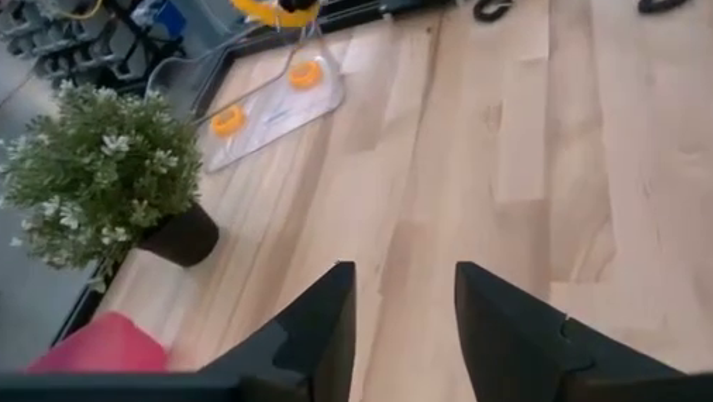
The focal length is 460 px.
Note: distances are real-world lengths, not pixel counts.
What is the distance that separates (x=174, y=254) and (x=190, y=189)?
11.1cm

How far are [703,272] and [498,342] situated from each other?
313 millimetres

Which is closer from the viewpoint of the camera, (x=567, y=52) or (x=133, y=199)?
(x=133, y=199)

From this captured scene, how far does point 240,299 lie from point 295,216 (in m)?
0.107

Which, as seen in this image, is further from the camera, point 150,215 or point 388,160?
point 388,160

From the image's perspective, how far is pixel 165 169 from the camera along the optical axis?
430 millimetres

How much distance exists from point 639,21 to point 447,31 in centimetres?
22.2

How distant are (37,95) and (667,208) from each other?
485.1cm

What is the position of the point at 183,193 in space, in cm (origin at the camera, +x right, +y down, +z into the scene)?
(-16.6, -0.7, 44.1)

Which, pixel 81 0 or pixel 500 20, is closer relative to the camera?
pixel 500 20

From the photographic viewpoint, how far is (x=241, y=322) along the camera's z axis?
0.457 meters

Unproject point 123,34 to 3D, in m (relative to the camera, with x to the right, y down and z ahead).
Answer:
(-1.439, -1.025, 2.836)

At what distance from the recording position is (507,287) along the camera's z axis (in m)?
0.086

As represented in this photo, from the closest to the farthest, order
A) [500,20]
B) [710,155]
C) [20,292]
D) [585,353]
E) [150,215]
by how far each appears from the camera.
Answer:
[585,353], [710,155], [150,215], [500,20], [20,292]

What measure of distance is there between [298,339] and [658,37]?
518 millimetres

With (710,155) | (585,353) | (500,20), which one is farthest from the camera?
(500,20)

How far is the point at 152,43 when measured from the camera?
3.048 metres

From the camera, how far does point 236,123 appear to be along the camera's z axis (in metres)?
0.685

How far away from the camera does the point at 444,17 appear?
2.033ft

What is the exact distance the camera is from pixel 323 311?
78 mm

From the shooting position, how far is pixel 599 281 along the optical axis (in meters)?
0.331

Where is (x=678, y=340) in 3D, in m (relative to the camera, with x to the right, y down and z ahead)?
(0.210, 0.091, 0.289)

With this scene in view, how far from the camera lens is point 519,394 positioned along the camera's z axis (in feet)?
0.230
